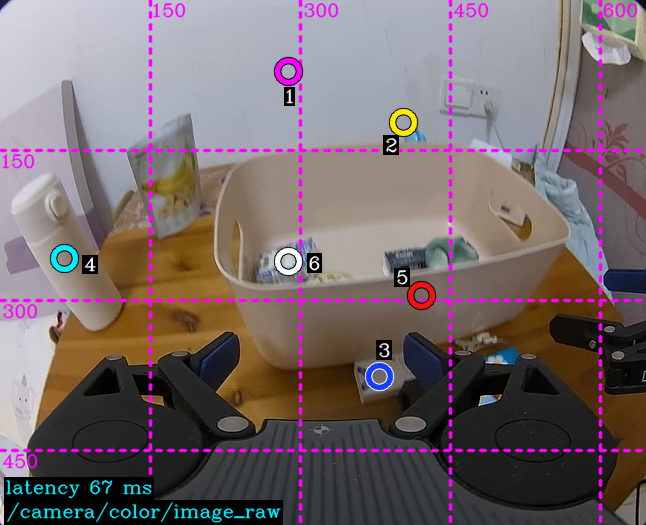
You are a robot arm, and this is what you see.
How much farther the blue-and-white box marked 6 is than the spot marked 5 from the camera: 0.120 meters.
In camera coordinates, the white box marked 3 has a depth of 0.225 meters.
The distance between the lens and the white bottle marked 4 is 0.210 meters.
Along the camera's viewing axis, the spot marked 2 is 0.588 meters out.
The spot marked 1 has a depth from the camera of 0.483 meters.
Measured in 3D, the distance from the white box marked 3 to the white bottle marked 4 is 0.308 meters.
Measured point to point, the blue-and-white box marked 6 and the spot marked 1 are 0.406 meters apart.
